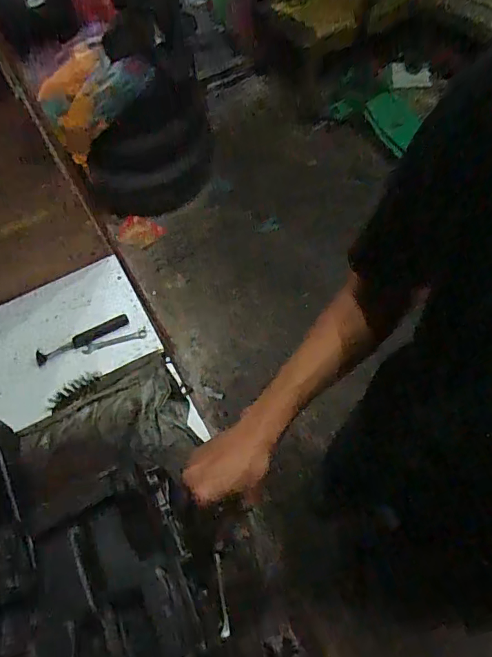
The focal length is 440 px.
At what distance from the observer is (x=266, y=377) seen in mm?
1528

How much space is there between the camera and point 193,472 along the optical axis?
44.0 cm

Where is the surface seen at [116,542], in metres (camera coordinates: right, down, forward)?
(-0.139, 0.229, 0.477)

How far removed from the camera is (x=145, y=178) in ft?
5.375

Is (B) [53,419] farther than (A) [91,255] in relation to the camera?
No

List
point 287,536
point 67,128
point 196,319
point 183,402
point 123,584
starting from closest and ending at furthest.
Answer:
1. point 123,584
2. point 287,536
3. point 183,402
4. point 67,128
5. point 196,319

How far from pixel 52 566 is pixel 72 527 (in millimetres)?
40

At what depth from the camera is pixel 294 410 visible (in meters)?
0.455

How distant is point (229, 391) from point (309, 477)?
766 mm

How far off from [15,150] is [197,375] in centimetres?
93.2

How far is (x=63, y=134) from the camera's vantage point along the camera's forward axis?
53.72 inches

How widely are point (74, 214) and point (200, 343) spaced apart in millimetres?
781

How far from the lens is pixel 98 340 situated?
0.820 metres

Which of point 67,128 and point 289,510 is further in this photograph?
point 67,128

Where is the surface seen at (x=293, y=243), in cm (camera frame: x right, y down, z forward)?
(17.8, -31.8, 167.6)

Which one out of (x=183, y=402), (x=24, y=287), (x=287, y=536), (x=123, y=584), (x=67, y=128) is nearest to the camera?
(x=123, y=584)

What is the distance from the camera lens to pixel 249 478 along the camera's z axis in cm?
43.0

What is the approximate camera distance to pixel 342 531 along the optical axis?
2.153 feet

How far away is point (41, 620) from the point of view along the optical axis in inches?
17.17

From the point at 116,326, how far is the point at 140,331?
46mm

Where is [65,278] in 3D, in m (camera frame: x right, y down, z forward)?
(-0.357, -0.099, 0.882)

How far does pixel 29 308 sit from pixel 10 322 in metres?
0.043

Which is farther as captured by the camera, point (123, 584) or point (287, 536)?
point (287, 536)
